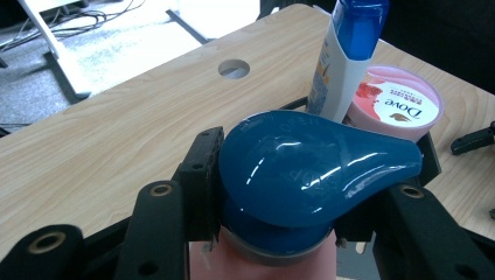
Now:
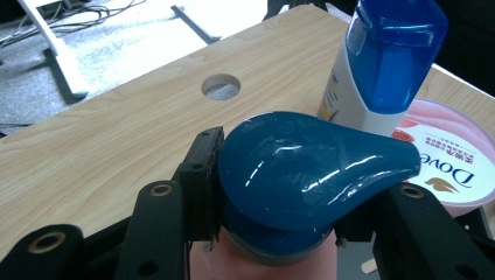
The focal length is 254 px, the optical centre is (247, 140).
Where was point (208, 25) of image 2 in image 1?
[202, 27]
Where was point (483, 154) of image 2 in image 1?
[429, 99]
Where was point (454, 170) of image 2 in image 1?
[409, 109]
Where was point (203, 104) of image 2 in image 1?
[219, 83]
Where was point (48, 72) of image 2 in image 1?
[50, 75]
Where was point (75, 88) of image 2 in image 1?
[78, 88]
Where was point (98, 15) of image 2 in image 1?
[95, 20]
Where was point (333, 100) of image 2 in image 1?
[325, 59]
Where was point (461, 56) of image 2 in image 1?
[435, 51]
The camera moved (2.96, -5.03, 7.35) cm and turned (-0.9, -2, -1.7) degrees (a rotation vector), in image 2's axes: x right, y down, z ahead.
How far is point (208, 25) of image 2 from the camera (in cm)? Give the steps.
Match in image 1: (202, 27)
Lens distortion: small
With the camera's turn undone = (202, 27) rotated by (0.9, 2, 1.7) degrees = (214, 22)
Parallax in x = 214 − 208 = 6 px, too small to triangulate
Estimated depth ≈ 146.4 cm
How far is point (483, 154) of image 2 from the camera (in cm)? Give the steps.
Match in image 1: (429, 99)
Lens distortion: small
With the camera's turn undone = (429, 99) rotated by (0.9, 2, 1.7) degrees = (445, 99)
Parallax in y = 99 − 154 = -55 px
Pixels from centre = 99 − 140 = -41 px
Depth = (focal length × move down − pixels from centre × move ahead) / parallax = (254 × (-5.03) − (-41) × 7.35) / (-55) = (-1277.62 − (-301.35)) / (-55) = -976.27 / (-55) = 17.8 cm
